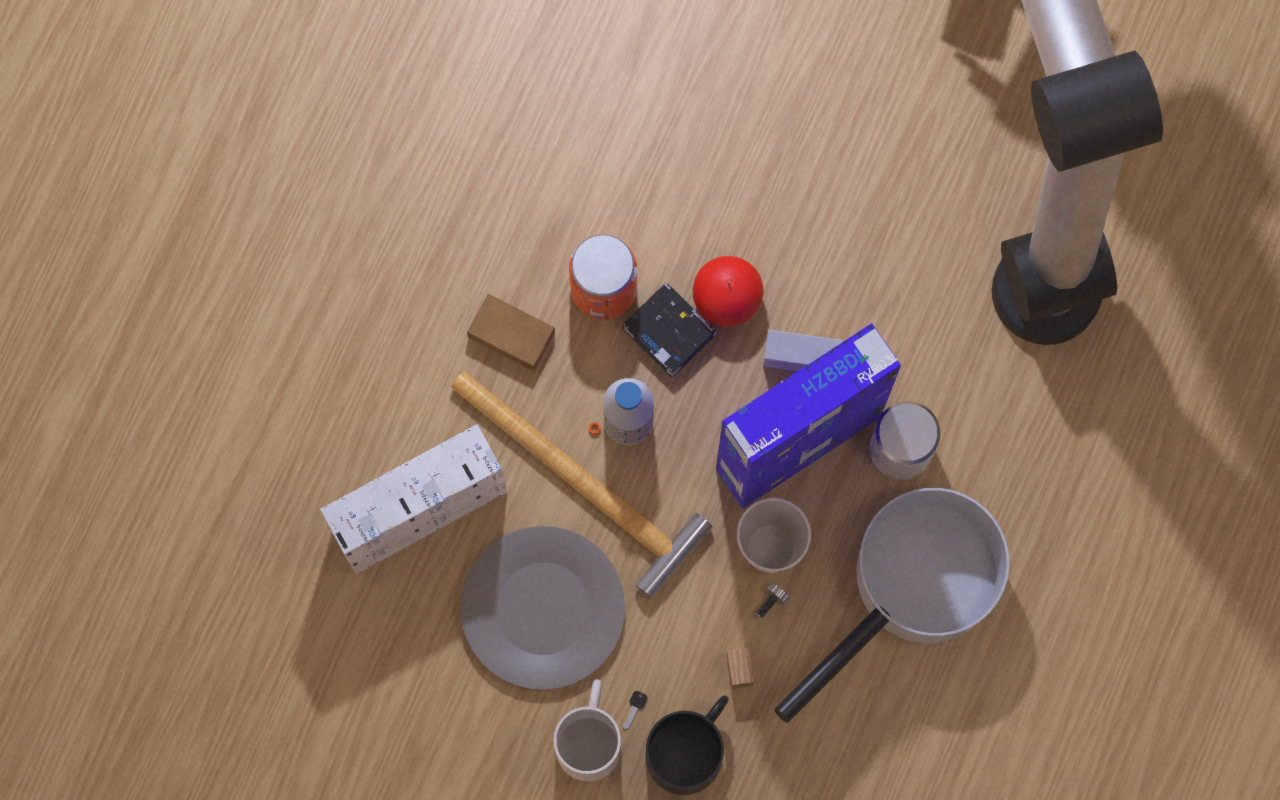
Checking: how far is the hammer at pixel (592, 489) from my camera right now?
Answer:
The camera is 3.89 metres from the hammer at pixel (592, 489).
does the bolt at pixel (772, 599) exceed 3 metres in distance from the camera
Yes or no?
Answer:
yes
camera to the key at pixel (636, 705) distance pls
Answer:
I'd estimate 3.86 metres.
